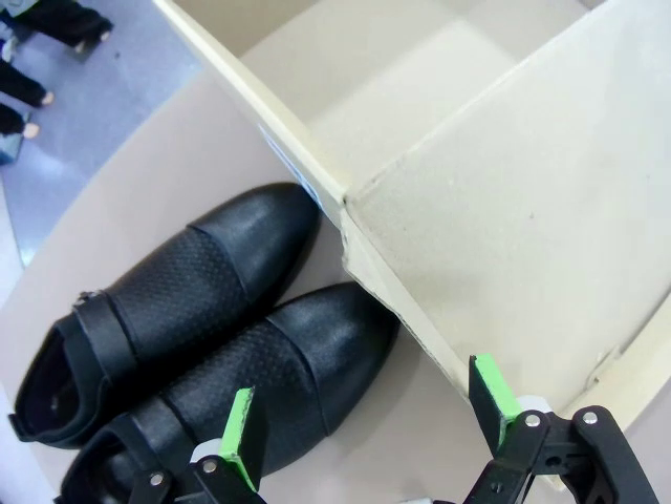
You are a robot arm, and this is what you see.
<question>What is the depth value of pixel (545, 314)?</question>
<answer>About 181 mm.</answer>
<question>Of pixel (164, 475) and pixel (592, 219), which has the smaller depth?</question>
<answer>Pixel (164, 475).</answer>
<question>From where this photo was taken, how far away is pixel (157, 476)?</question>
<answer>About 83 mm.</answer>
